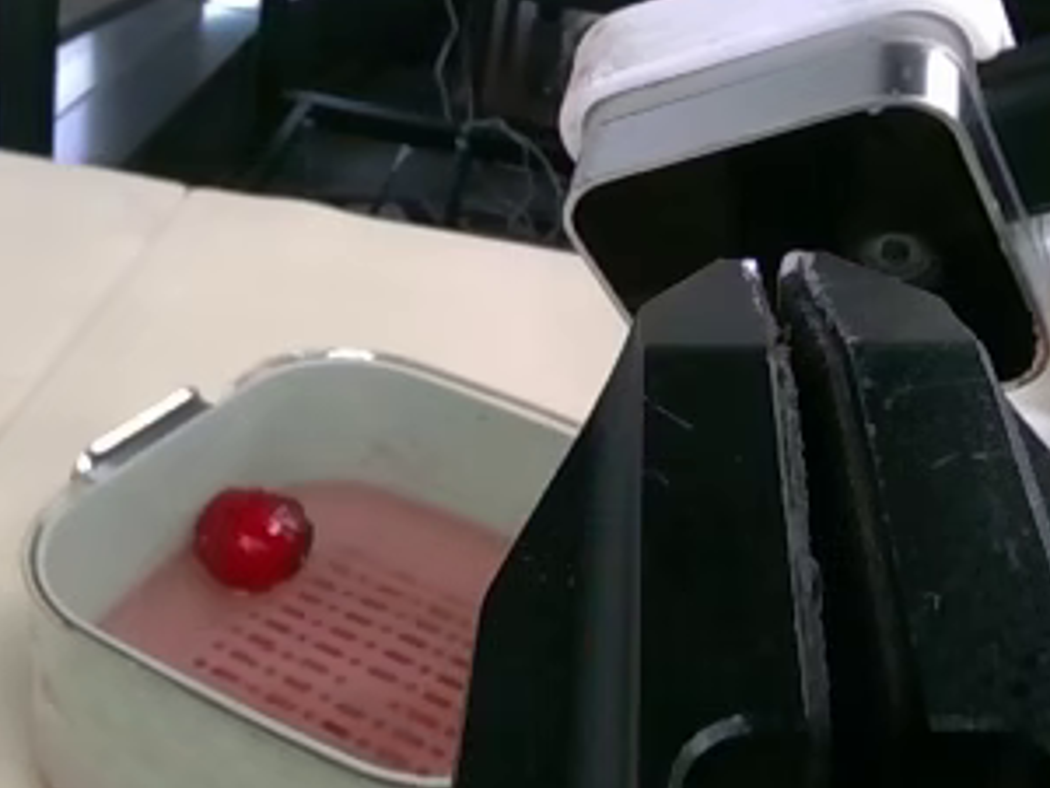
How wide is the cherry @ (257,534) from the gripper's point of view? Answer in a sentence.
I'd estimate 3.4 centimeters.
